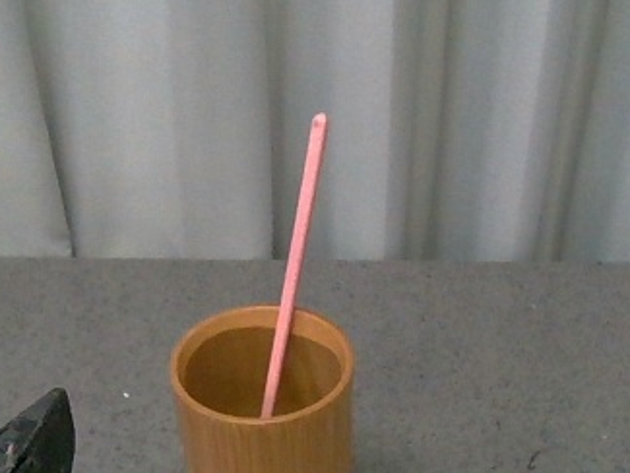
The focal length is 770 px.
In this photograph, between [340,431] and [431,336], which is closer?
[340,431]

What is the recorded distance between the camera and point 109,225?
0.666 metres

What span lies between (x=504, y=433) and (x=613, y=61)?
12.83 inches

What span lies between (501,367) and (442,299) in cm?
8.9

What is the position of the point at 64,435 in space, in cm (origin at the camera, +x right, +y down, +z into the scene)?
(-3.2, 2.5, 9.7)

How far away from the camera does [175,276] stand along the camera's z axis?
2.075 feet

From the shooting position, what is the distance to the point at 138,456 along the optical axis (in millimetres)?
466

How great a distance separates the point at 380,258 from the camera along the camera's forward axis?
66.5 cm

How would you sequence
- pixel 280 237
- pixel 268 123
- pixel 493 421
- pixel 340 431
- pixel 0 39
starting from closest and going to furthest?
pixel 340 431 < pixel 493 421 < pixel 0 39 < pixel 268 123 < pixel 280 237

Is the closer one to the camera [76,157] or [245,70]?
[245,70]

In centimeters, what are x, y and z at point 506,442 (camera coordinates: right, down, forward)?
(11.9, 12.8, 47.6)

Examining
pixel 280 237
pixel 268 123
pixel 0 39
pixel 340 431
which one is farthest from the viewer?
pixel 280 237

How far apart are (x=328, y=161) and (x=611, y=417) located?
0.943 feet

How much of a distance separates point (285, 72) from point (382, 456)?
309 mm

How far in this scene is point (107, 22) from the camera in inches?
22.63

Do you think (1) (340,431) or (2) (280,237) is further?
(2) (280,237)

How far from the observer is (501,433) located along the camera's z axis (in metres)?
0.483

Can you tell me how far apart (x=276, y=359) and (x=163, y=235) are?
316 mm

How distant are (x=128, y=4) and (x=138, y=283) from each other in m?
0.217

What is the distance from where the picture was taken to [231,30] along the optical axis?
560 mm

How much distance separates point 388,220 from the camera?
0.648m

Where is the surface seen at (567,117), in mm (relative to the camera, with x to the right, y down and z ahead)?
(209, -99, 640)

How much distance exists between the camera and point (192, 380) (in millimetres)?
361
